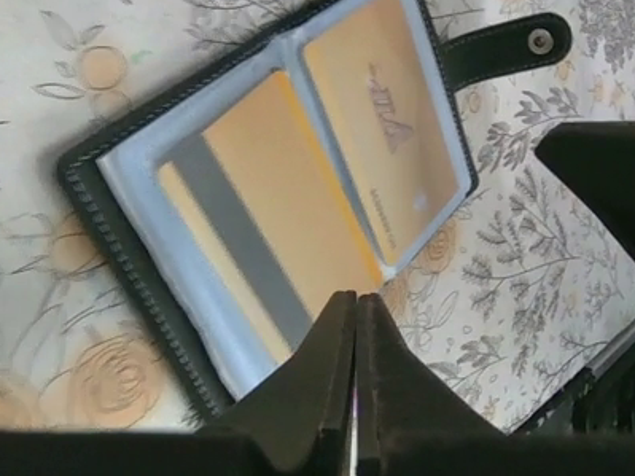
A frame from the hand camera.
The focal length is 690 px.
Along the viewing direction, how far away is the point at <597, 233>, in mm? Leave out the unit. 400
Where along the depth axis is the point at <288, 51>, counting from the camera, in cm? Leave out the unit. 20.8
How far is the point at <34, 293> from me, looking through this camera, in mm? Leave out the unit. 169
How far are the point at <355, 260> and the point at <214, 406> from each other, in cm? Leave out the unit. 6.7
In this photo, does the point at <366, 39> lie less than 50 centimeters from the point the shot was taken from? Yes.
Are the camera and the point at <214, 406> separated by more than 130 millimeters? Yes.
